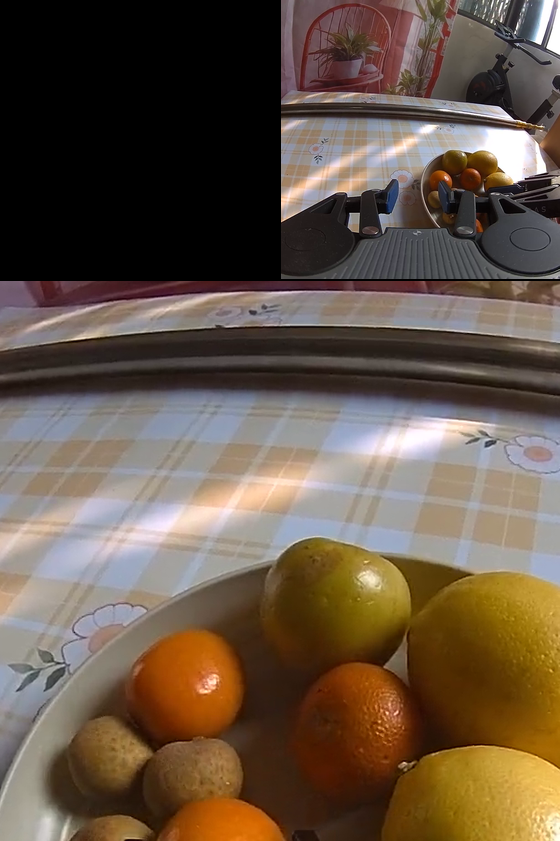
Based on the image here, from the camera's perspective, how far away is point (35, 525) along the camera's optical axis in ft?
1.083

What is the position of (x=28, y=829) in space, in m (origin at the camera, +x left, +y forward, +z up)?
(0.077, 0.188, -0.081)

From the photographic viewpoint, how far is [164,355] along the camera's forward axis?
1.309ft

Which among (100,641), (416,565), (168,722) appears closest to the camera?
(168,722)

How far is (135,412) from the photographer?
0.391 meters

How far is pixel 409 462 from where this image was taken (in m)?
0.312

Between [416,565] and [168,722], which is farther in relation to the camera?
[416,565]

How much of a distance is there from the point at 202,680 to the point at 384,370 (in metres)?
0.223

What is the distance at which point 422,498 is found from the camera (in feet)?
0.959

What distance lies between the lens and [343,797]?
179mm

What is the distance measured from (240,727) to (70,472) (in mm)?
204

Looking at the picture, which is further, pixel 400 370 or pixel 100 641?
pixel 400 370

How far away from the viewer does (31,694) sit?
250mm

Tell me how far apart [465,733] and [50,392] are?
375 millimetres

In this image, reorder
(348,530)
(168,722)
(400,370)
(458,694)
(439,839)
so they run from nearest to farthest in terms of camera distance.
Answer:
1. (439,839)
2. (458,694)
3. (168,722)
4. (348,530)
5. (400,370)

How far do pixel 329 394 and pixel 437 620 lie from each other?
0.210m

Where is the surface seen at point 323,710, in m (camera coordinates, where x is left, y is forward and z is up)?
(-0.012, 0.182, -0.040)

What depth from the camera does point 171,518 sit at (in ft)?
1.021

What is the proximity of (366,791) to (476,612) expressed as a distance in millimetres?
56

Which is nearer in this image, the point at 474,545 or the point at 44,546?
the point at 474,545

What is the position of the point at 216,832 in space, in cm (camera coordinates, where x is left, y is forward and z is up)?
(1.3, 13.1, -5.5)

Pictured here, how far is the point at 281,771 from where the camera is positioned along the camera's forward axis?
202 mm

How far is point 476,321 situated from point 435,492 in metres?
0.184
